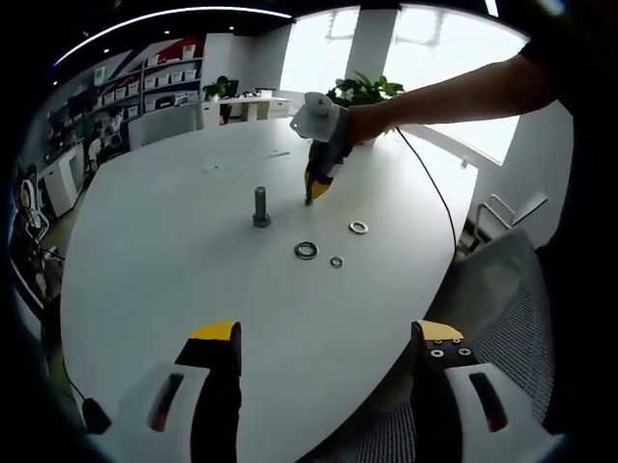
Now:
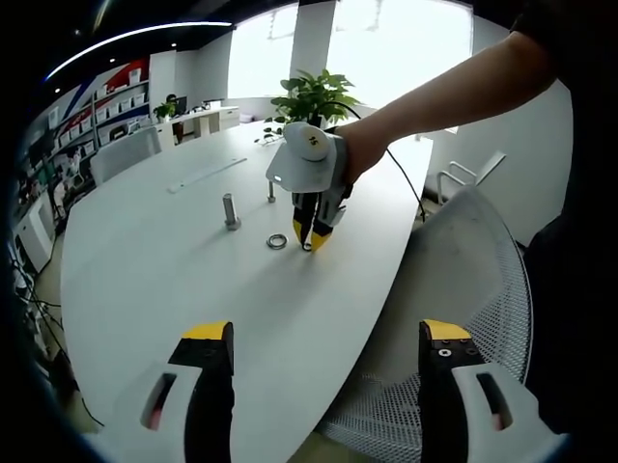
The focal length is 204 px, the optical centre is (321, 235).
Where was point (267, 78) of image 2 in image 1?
[322, 76]
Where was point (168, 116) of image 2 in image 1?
[217, 96]
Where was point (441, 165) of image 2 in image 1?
[483, 197]
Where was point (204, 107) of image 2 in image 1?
[254, 94]
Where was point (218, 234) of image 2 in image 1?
[244, 228]
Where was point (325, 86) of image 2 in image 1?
[381, 93]
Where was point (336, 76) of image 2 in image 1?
[394, 85]
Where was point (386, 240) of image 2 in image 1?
[422, 272]
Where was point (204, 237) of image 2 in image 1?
[227, 228]
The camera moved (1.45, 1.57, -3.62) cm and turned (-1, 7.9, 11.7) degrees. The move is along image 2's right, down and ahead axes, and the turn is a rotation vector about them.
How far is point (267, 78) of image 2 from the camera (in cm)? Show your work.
In image 1: (322, 76)
Lens distortion: too large to triangulate
Depth by eye ≈ 278.6 cm
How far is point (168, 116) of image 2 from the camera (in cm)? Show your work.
In image 1: (217, 96)
Lens distortion: too large to triangulate
Depth by eye ≈ 221.3 cm
